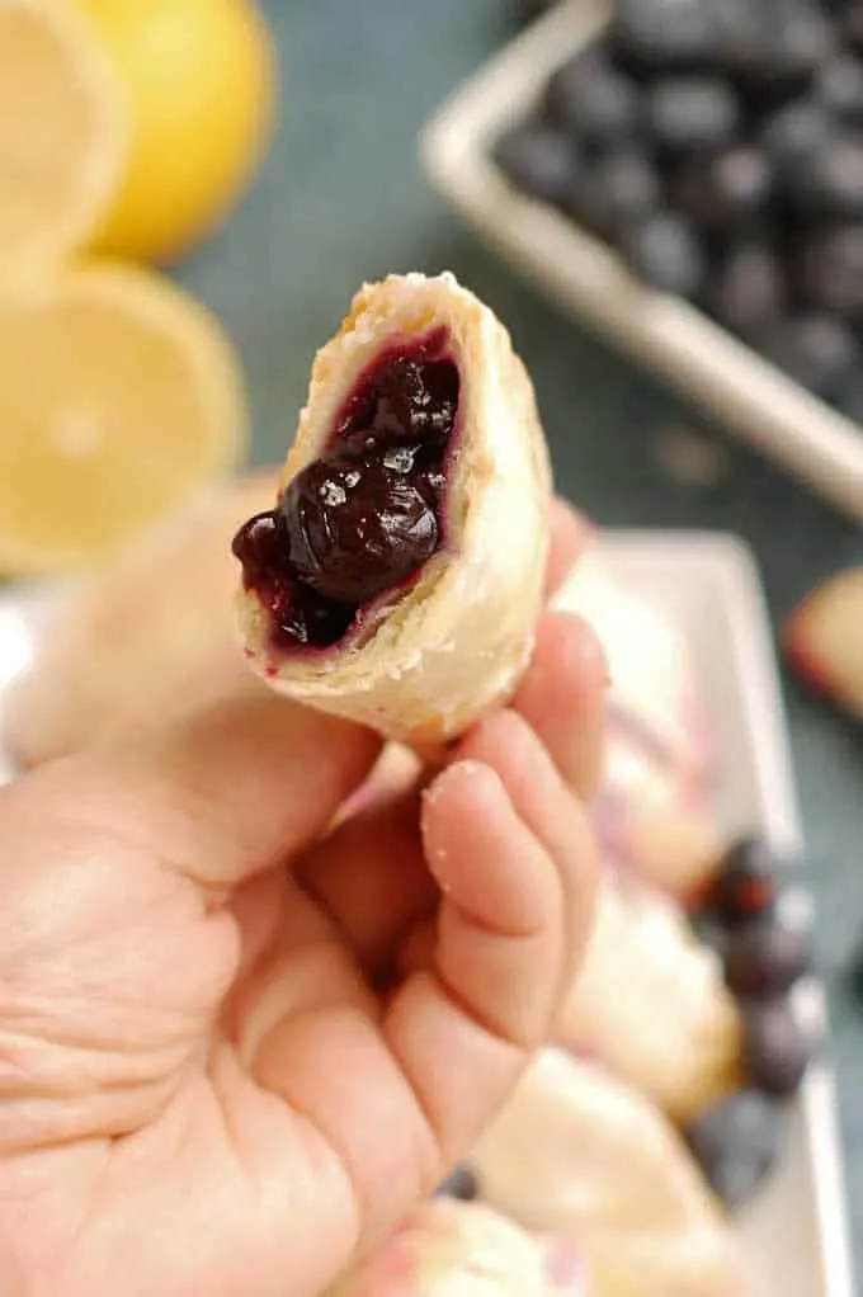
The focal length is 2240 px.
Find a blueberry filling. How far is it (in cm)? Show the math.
Pixel: (358, 503)
Edge pixels: (278, 645), (444, 331)
Size in pixels = √((444 - 278)² + (645 - 331)²) = 355 px
Real size ≈ 3.4 cm
Distance from the camera = focal length · real size / size in pixels = 2240 · 3.4 / 355 = 21.5 cm
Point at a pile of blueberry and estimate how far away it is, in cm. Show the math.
Pixel: (764, 1015)
Edge pixels: (707, 1182), (774, 863)
Size in pixels = √((774 - 707)² + (1182 - 863)²) = 326 px
Real size ≈ 4.7 cm
Distance from the camera = focal length · real size / size in pixels = 2240 · 4.7 / 326 = 32.3 cm
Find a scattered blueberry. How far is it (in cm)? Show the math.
Pixel: (737, 1144)
Edge pixels: (722, 1199), (753, 1089)
Size in pixels = √((753 - 722)² + (1199 - 1089)²) = 114 px
Real size ≈ 1.6 cm
Distance from the camera = focal length · real size / size in pixels = 2240 · 1.6 / 114 = 31.4 cm
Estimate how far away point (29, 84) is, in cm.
37.4
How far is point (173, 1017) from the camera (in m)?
0.24
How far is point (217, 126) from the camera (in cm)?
38.5
